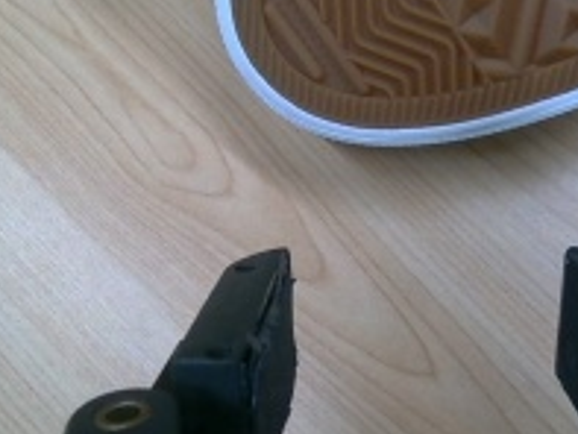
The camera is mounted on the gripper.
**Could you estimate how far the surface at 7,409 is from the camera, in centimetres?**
18.1 centimetres

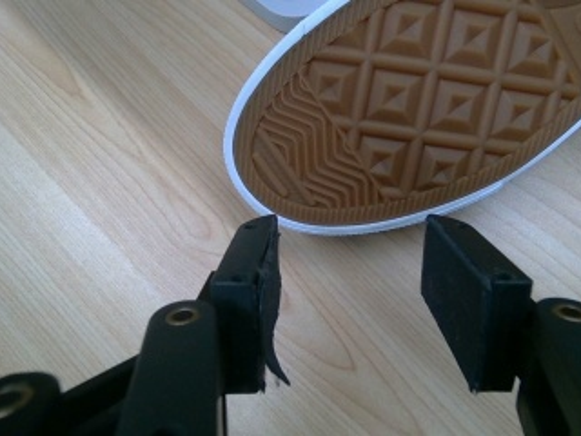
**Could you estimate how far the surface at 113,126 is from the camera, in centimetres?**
20.9 centimetres

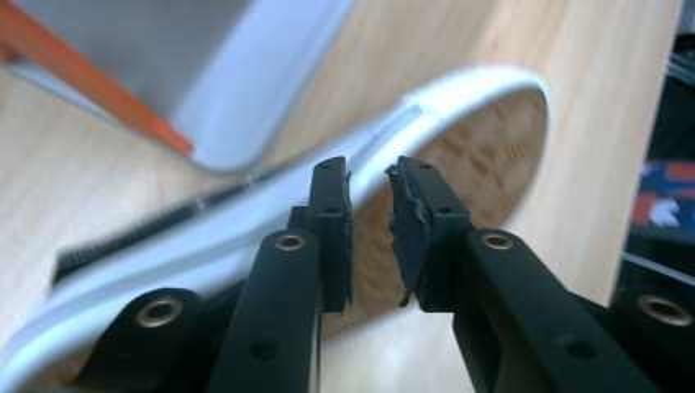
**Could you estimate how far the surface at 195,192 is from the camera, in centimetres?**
19.3 centimetres

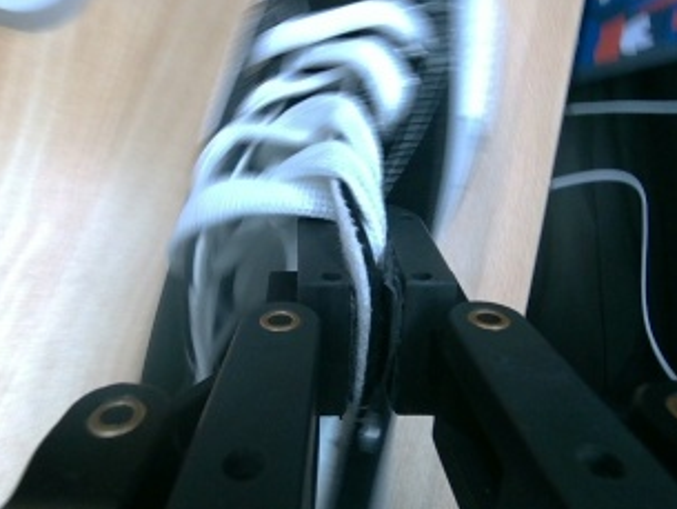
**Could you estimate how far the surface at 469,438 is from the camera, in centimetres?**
7.1 centimetres

